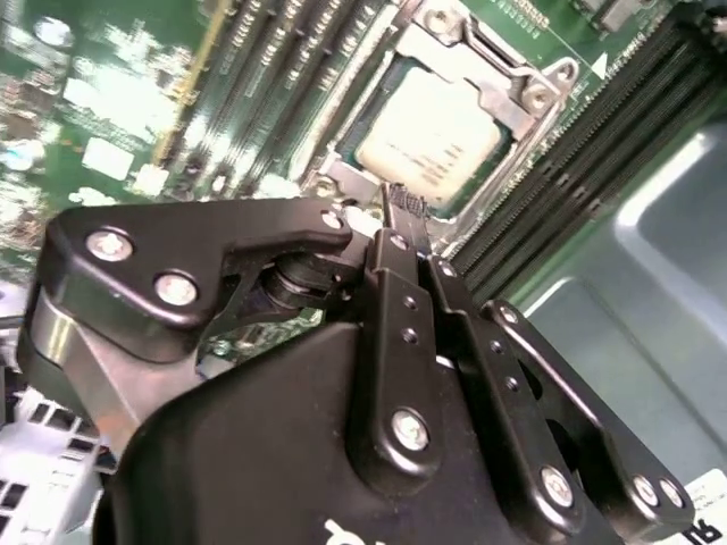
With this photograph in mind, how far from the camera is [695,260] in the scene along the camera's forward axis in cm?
16.2

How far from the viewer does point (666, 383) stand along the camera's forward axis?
0.149 m

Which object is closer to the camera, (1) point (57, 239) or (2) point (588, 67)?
(1) point (57, 239)

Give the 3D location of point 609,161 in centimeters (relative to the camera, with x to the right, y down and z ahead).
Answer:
(9.9, -4.3, 17.7)

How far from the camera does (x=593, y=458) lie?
9.4 cm

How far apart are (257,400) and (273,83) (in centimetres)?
11.9

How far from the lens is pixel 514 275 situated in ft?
0.677

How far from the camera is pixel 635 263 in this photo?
0.583 feet

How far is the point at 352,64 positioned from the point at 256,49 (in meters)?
0.032

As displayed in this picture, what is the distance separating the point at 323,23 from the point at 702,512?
0.603ft

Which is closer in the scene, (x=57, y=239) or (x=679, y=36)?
(x=57, y=239)

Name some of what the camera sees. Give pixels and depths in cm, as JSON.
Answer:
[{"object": "cpu cover", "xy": [517, 90], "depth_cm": 15.7}]

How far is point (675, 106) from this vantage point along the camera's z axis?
6.54 inches

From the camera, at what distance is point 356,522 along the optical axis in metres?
0.057

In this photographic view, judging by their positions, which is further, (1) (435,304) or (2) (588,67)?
(2) (588,67)

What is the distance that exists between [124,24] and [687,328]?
209 mm

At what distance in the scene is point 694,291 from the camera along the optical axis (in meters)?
0.156

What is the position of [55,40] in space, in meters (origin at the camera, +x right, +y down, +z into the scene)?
(-0.096, -0.073, 0.140)
